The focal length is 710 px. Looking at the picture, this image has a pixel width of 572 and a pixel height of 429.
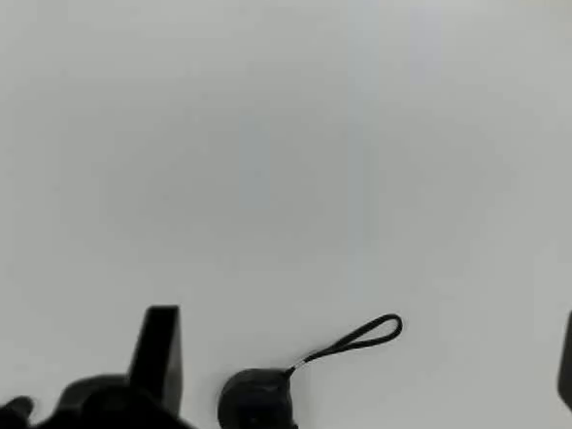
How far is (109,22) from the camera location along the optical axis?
0.505 metres

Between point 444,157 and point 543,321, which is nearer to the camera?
point 444,157

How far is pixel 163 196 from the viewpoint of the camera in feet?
1.769

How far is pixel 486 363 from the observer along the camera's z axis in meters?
0.593

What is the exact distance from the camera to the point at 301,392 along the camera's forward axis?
1.934 ft

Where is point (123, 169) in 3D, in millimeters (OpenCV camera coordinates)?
(-122, -34, 532)

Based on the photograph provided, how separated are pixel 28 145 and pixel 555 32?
1.277 feet

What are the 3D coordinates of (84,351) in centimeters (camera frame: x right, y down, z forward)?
(-16.5, 11.3, 56.9)

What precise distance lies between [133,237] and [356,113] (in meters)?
0.194

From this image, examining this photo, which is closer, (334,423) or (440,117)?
(440,117)

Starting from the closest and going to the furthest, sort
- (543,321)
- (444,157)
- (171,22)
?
(171,22) < (444,157) < (543,321)

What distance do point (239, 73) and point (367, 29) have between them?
9.6cm

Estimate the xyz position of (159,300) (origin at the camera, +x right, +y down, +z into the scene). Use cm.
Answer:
(-10.1, 6.9, 56.1)

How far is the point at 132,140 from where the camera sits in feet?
1.728

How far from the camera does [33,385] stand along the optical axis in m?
0.574

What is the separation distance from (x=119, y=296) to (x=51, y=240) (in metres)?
0.069

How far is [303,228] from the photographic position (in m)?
0.552

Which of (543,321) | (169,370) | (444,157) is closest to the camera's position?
(169,370)

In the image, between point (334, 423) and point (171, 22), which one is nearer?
point (171, 22)

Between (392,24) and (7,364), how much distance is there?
40.1cm

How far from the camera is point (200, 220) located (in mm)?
546

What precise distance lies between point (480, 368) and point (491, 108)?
0.698 ft

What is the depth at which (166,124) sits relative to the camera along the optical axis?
1.724 feet
